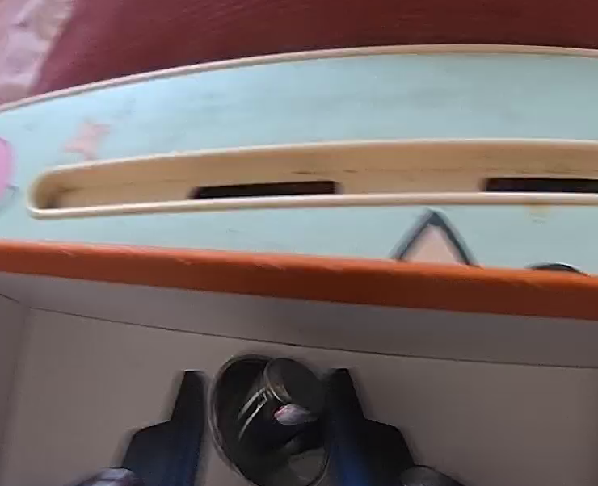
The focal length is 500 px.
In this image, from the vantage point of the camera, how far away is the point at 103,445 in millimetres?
156

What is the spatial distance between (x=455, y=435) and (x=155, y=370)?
102mm

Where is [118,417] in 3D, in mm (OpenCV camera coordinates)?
(-63, 62, 159)

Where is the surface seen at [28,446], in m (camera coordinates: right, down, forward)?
(-0.105, 0.079, 0.162)

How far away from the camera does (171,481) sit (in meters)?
0.077

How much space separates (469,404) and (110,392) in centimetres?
12.2

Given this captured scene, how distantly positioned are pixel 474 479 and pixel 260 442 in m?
0.068

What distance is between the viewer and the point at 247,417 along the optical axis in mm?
108

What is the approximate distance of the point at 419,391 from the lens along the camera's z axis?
14.3 cm

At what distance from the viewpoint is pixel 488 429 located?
13.3 centimetres

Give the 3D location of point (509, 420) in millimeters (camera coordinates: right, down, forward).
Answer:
(64, 52, 133)

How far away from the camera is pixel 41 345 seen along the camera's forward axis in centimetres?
17.7

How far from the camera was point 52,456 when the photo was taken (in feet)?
0.519

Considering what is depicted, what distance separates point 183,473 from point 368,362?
0.082 meters

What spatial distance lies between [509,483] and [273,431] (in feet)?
0.250

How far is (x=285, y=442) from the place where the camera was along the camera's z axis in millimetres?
108

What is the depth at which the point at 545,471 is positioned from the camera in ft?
0.405
